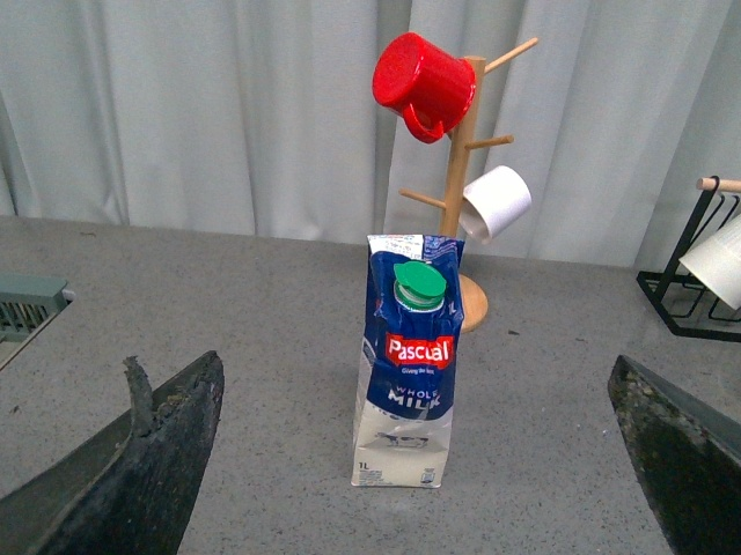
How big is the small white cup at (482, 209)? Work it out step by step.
Actual size ~ 8.6 cm
Edges: (462, 226), (521, 178)
Apparent size = sqrt((521 - 462)**2 + (226 - 178)**2) = 76 px
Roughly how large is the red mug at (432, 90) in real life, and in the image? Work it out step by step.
Actual size ~ 9.2 cm
Edges: (387, 48), (461, 118)
Apparent size = sqrt((461 - 387)**2 + (118 - 48)**2) = 102 px
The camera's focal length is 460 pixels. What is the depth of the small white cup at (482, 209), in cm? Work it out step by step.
Distance = focal length * actual size / apparent size = 460 * 8.6 / 76 = 52.1 cm
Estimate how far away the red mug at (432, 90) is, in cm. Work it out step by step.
Distance = focal length * actual size / apparent size = 460 * 9.2 / 102 = 41.5 cm
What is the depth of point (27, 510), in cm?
5.8
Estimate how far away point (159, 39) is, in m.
0.58
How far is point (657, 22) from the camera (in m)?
0.53
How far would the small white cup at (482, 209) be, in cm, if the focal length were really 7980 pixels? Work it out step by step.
Distance = focal length * actual size / apparent size = 7980 * 8.6 / 76 = 903.0 cm
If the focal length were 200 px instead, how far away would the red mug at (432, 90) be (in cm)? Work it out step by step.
Distance = focal length * actual size / apparent size = 200 * 9.2 / 102 = 18.0 cm
